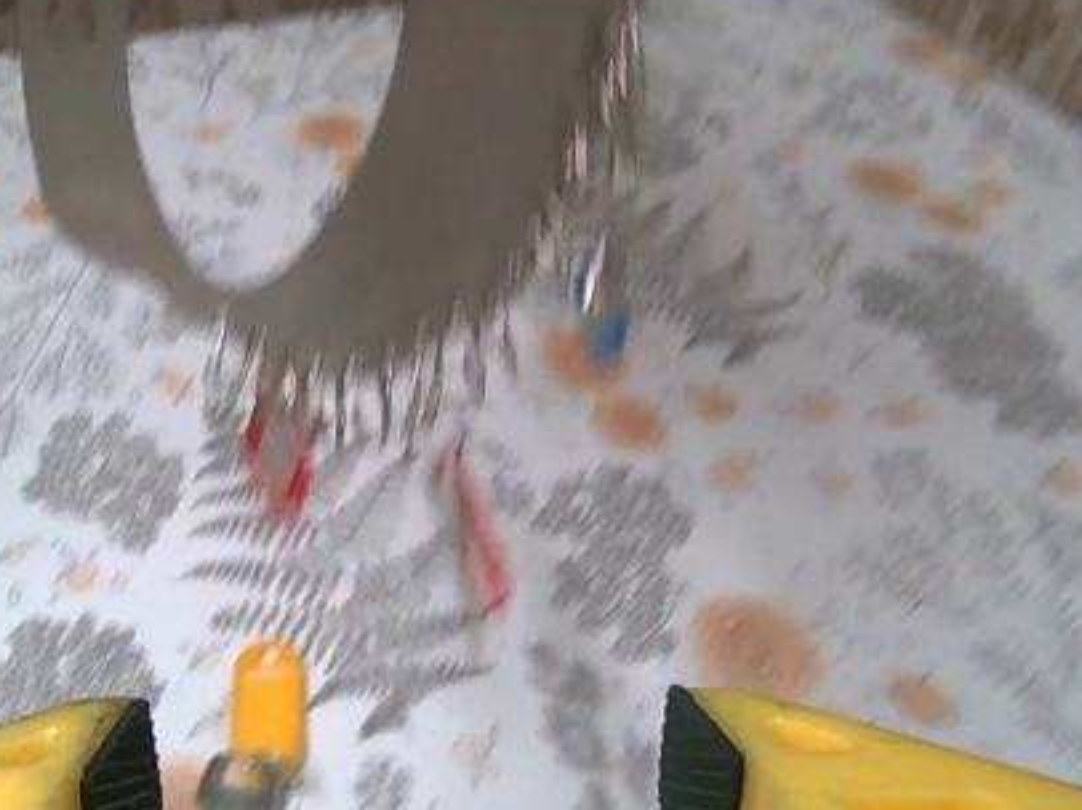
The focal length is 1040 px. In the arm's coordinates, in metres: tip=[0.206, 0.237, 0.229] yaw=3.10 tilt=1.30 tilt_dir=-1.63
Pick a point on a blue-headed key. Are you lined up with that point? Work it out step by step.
Blue-headed key: at (606, 331)
Going straight down, the gripper lands: below the image
Offset right in the image: about 0.106 m
Offset up in the image: about 0.308 m
Image right, in the arm's axes = (cos(yaw), sin(yaw)) = (cos(3.10), sin(3.10)) = (-0.999, 0.042)
Image up, in the arm's axes = (-sin(yaw), cos(yaw)) = (-0.042, -0.999)
Move = offset right * image right + offset up * image up = 0.106 * (-0.999, 0.042) + 0.308 * (-0.042, -0.999) = (-0.119, -0.303) m
Goal = tip + move = (0.206, 0.237) + (-0.119, -0.303) = (0.087, -0.066) m
Length of the move = sqrt((-0.119)^2 + (-0.303)^2) = 0.326 m
Lined up (within 0.02 m)? 0.326 >= 0.02, so no
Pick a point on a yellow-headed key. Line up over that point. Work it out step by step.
Yellow-headed key: at (259, 710)
Going straight down, the gripper lands: below the image
Offset right in the image: about -0.031 m
Offset up in the image: about 0.125 m
Image right, in the arm's axes = (cos(yaw), sin(yaw)) = (cos(3.10), sin(3.10)) = (-0.999, 0.042)
Image up, in the arm's axes = (-sin(yaw), cos(yaw)) = (-0.042, -0.999)
Move = offset right * image right + offset up * image up = -0.031 * (-0.999, 0.042) + 0.125 * (-0.042, -0.999) = (0.026, -0.126) m
Goal = tip + move = (0.206, 0.237) + (0.026, -0.126) = (0.232, 0.111) m
Length of the move = sqrt(0.026^2 + (-0.126)^2) = 0.129 m
Lined up before moving (within 0.02 m)? 0.129 >= 0.02, so no
